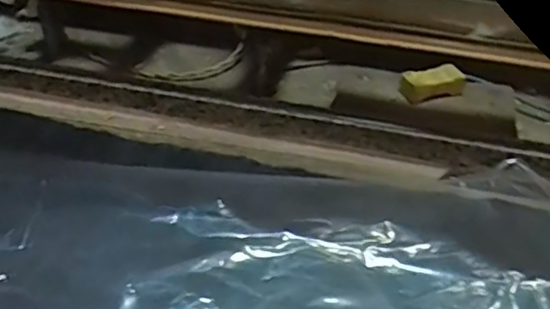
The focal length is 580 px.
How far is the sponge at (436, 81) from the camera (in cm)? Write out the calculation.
Edge pixels: (398, 89), (465, 77)
Real size ≈ 5.7 cm
Size in the image = √((465 − 398)² + (89 − 77)²) = 68 px
Distance from the camera = focal length × real size ÷ size in the image = 580 × 5.7 ÷ 68 = 48.6 cm
